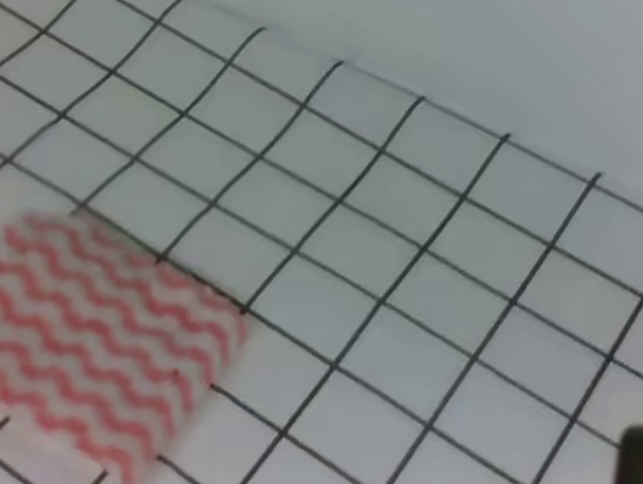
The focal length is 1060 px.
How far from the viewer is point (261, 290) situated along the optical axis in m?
0.50

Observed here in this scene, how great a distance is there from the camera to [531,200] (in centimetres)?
54.4

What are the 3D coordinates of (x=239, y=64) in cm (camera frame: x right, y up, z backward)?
(-4.5, 9.7, -57.7)

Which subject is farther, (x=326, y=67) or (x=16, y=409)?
(x=326, y=67)

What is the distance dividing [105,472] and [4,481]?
1.60 inches

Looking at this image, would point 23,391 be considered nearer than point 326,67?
Yes

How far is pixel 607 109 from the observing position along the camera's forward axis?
0.52 metres

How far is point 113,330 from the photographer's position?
464mm

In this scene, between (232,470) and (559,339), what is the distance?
0.540 ft

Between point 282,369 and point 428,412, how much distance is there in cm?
6.6

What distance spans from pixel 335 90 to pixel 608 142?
142mm

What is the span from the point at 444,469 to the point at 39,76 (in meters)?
0.29

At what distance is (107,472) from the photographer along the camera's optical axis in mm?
435

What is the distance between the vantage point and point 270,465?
0.45 m

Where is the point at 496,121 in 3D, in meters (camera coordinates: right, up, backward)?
(0.091, 0.062, -0.559)

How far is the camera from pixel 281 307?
49.2 centimetres

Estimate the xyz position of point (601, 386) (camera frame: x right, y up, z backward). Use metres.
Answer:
(0.125, -0.065, -0.489)

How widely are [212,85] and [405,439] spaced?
22.0 cm

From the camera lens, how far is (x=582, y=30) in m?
0.49

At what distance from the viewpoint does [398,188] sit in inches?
21.23
